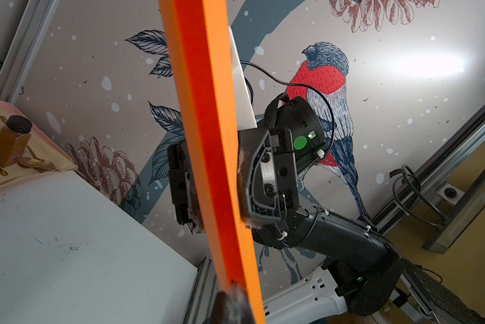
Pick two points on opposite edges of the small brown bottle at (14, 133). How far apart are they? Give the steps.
True size ~ 11.7 cm
Edges: (0, 166), (22, 116)
Size in pixels = sqrt((22 - 0)**2 + (166 - 116)**2) = 55 px
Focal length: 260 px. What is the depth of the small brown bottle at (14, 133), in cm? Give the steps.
Distance from the camera = focal length * true size / size in pixels = 260 * 11.7 / 55 = 55.3 cm
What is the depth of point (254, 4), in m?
0.62
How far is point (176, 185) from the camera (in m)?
0.21
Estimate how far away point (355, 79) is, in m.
0.63
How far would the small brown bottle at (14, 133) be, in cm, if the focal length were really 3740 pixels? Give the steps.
Distance from the camera = focal length * true size / size in pixels = 3740 * 11.7 / 55 = 795.6 cm
